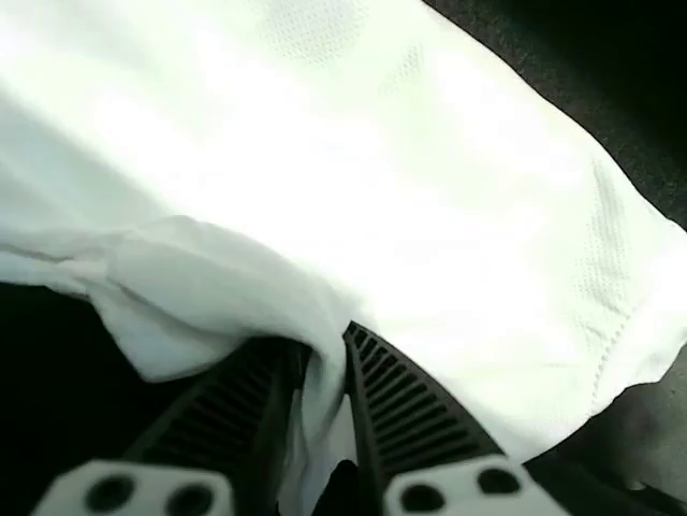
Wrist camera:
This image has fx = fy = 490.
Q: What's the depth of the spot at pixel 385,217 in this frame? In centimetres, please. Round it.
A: 14
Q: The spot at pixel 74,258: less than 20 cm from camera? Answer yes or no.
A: Yes
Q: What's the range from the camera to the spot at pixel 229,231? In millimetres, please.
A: 135
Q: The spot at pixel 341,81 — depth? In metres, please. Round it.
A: 0.14
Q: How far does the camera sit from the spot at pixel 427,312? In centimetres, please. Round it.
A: 15
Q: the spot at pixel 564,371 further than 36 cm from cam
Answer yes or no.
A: No
